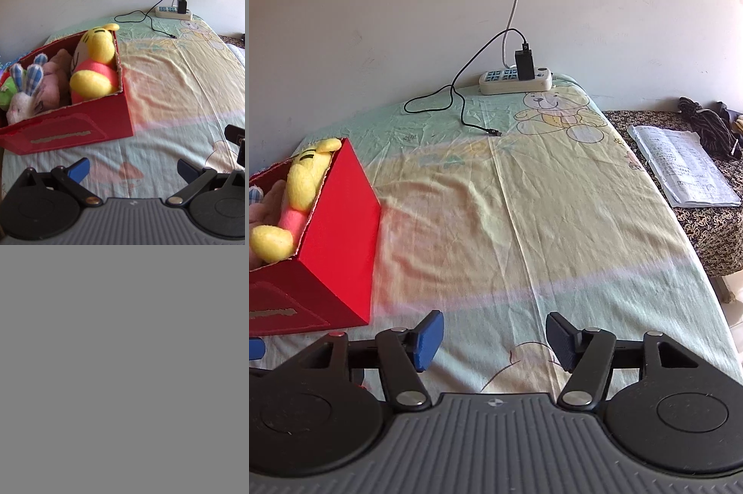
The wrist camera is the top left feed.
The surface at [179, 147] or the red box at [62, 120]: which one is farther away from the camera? The surface at [179, 147] sits farther back.
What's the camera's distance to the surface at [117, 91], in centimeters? It's about 16.2 centimeters away.
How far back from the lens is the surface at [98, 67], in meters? 0.174 meters.
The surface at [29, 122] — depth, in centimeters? Approximately 16.3 centimeters.
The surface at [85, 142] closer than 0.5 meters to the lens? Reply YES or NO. YES
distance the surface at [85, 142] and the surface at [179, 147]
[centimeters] The distance is about 17.3 centimeters.
